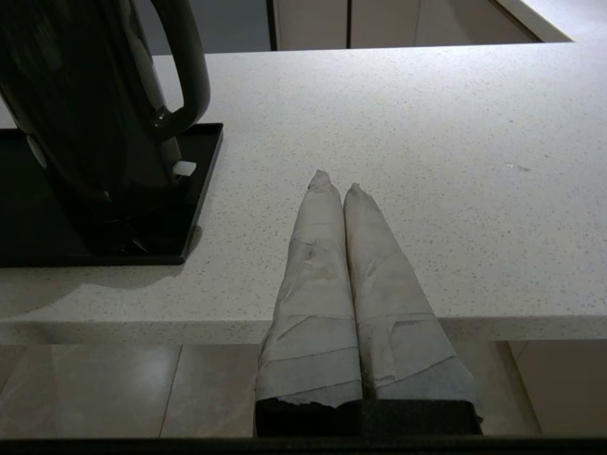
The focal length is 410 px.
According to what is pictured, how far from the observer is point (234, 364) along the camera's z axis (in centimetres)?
117.0

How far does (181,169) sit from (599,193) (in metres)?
0.45

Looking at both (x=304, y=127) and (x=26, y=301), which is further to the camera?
(x=304, y=127)

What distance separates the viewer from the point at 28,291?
373 millimetres

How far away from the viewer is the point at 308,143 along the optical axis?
52.4 centimetres

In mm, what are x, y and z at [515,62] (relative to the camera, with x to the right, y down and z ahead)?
(352, -274, 670)

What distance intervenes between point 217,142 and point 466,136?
0.32m

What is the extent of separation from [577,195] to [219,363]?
101.2 centimetres

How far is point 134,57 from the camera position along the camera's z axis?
34.0 cm

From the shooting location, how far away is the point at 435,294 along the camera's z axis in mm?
349

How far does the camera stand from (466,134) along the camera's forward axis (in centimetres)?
52.1

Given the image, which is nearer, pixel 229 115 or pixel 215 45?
pixel 229 115

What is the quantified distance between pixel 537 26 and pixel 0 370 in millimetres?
1617

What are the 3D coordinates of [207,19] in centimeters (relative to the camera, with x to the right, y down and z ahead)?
(-40.6, -88.3, 172.9)

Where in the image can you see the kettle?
(83,95)

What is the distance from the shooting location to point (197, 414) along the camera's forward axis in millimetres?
1084

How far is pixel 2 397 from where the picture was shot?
1.14 meters

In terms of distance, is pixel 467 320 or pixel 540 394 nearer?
pixel 467 320
